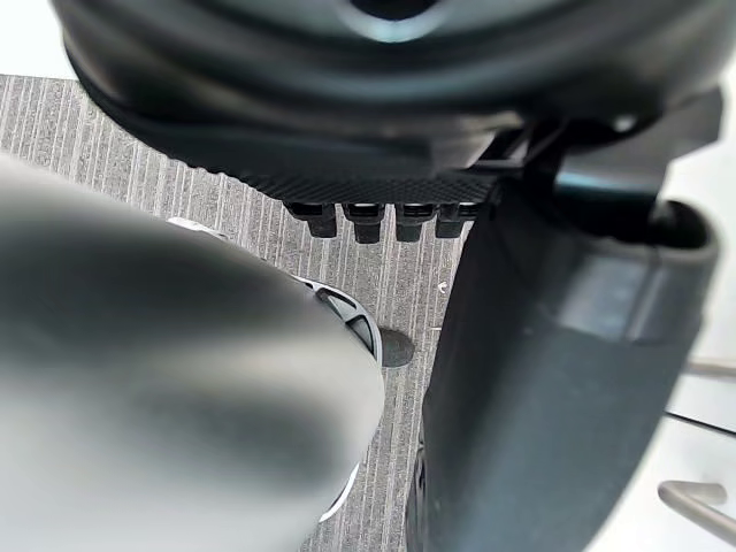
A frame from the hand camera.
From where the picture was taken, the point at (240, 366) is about 0.068 metres away.
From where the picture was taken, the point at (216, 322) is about 0.069 metres away.
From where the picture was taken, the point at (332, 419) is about 0.081 metres away.
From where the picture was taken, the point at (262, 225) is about 0.577 metres away.
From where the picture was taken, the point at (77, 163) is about 0.557 metres away.
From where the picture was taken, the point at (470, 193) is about 0.070 metres away.
